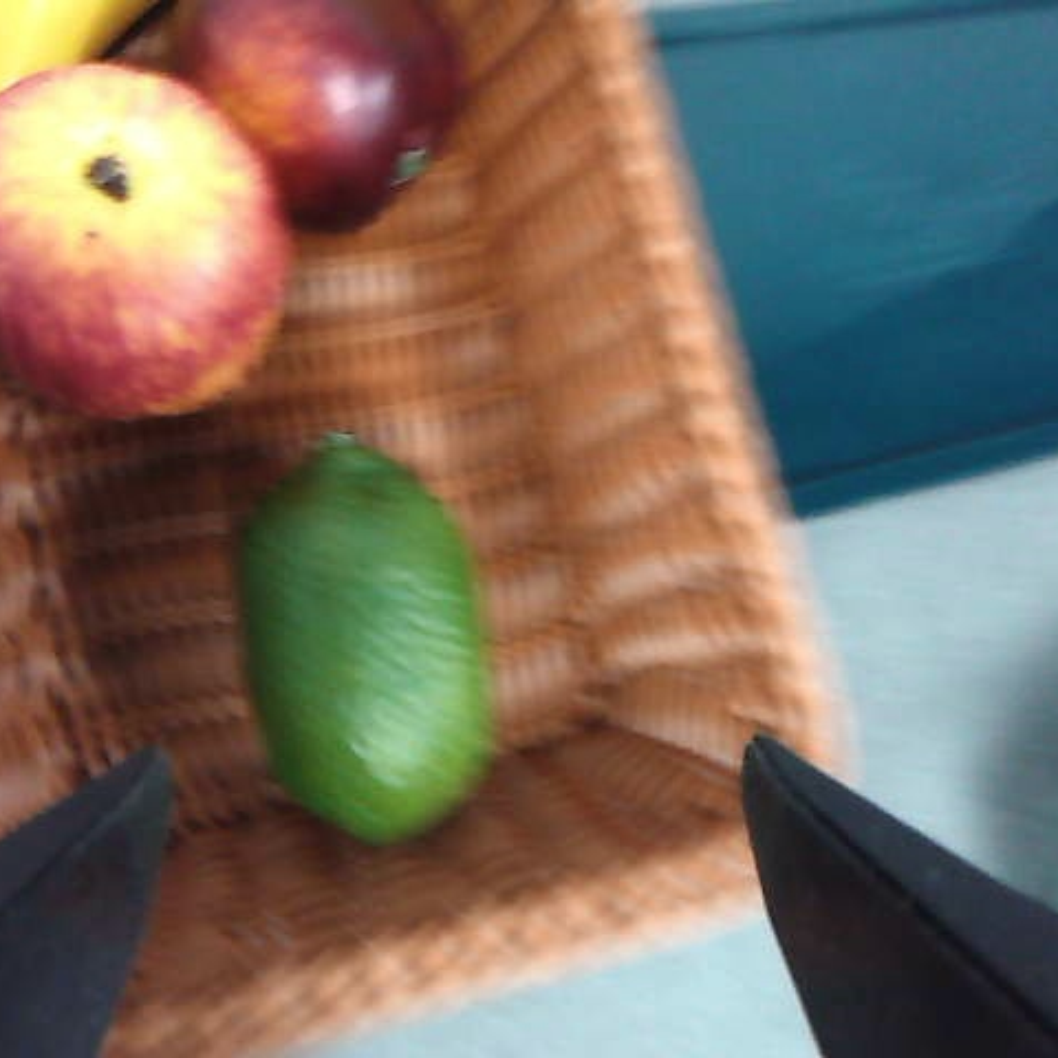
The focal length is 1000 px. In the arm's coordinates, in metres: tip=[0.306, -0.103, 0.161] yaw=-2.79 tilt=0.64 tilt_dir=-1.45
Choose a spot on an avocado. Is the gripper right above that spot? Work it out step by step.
Avocado: pixel (366, 640)
Spot straight below the gripper: (398, 780)
Offset right in the image ≈ -0.007 m
Offset up in the image ≈ 0.027 m
Image right, in the arm's axes = (cos(yaw), sin(yaw)) = (cos(-2.79), sin(-2.79)) = (-0.939, -0.344)
Image up, in the arm's axes = (-sin(yaw), cos(yaw)) = (0.344, -0.939)
Move = offset right × image right + offset up × image up = -0.007 × (-0.939, -0.344) + 0.027 × (0.344, -0.939) = (0.016, -0.023) m
New position = tip + move = (0.306, -0.103) + (0.016, -0.023) = (0.322, -0.126) m
Length of the move = √(0.016² + (-0.023)²) = 0.028 m
Lined up (within 0.02 m)? 0.028 ≥ 0.02, so no
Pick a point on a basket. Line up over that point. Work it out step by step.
Basket: pixel (620, 532)
Spot straight below the gripper: (398, 780)
Offset right in the image ≈ 0.057 m
Offset up in the image ≈ 0.060 m
Image right, in the arm's axes = (cos(yaw), sin(yaw)) = (cos(-2.79), sin(-2.79)) = (-0.939, -0.344)
Image up, in the arm's axes = (-sin(yaw), cos(yaw)) = (0.344, -0.939)
Move = offset right × image right + offset up × image up = 0.057 × (-0.939, -0.344) + 0.060 × (0.344, -0.939) = (-0.033, -0.076) m
New position = tip + move = (0.306, -0.103) + (-0.033, -0.076) = (0.273, -0.179) m
Length of the move = √((-0.033)² + (-0.076)²) = 0.083 m
Lined up already (within 0.02 m)? 0.083 ≥ 0.02, so no
